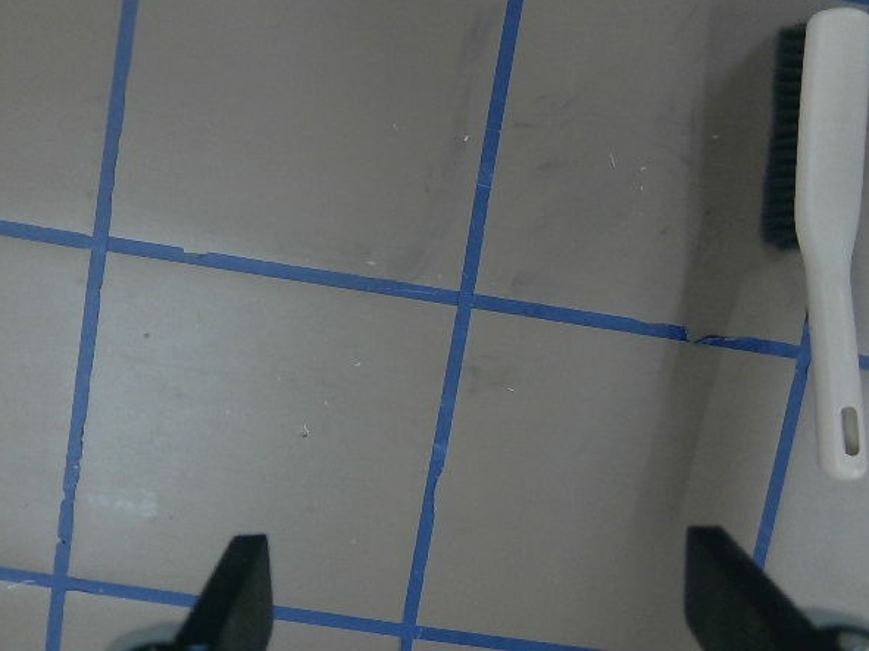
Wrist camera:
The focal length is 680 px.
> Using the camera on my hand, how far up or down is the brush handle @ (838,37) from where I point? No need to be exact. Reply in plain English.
Nudge it 0.19 m up.
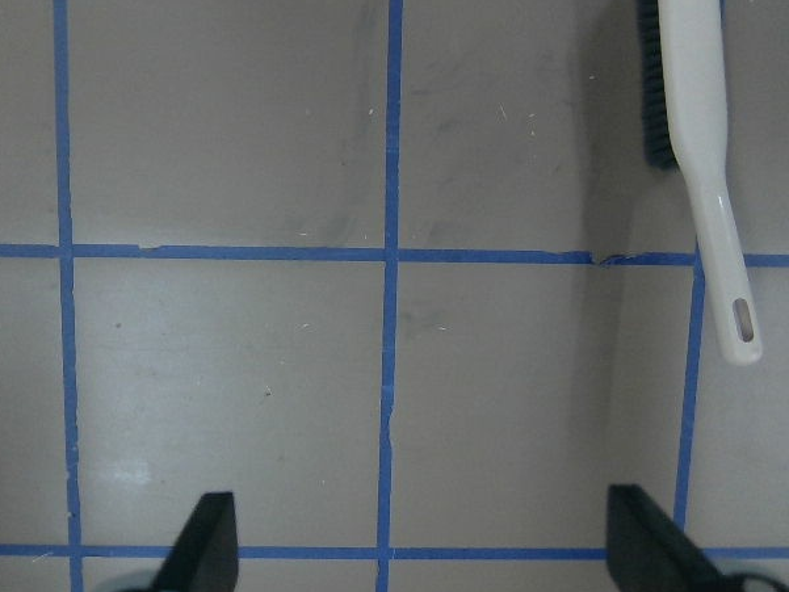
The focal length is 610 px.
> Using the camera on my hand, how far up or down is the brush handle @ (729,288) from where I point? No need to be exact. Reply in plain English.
Nudge it 0.03 m up.
